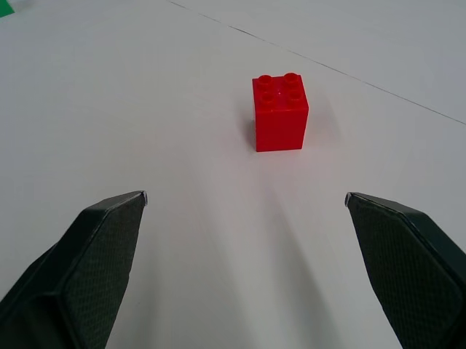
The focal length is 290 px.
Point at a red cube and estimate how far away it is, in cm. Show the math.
Position in the image: (280, 102)
Edge pixels: (279, 76), (283, 149)
Apparent span = √((283 - 279)² + (149 - 76)²) = 73 px
Physical span ≈ 4.5 cm
Depth = focal length · physical span / apparent span = 290 · 4.5 / 73 = 17.9 cm
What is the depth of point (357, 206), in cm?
9.4
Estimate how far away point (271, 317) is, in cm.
13.1
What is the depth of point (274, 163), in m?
0.185
